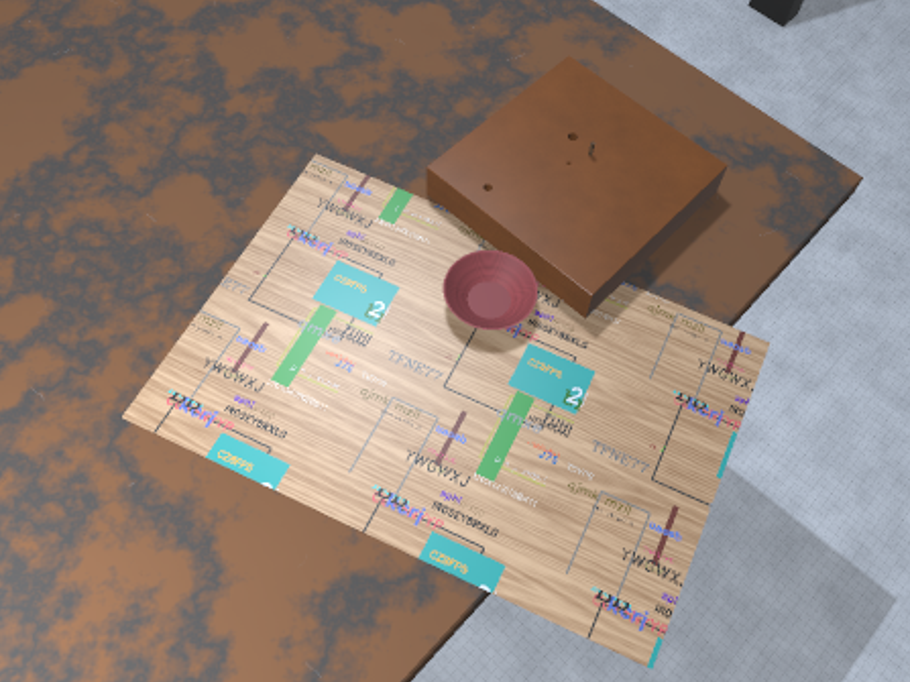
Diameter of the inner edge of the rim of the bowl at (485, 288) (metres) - 0.082 m
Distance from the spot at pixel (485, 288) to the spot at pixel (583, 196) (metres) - 0.127 m
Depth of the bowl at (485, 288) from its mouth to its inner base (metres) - 0.018 m
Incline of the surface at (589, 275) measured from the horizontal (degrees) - 1°
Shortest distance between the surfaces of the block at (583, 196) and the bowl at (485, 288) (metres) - 0.006 m
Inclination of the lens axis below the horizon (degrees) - 60°
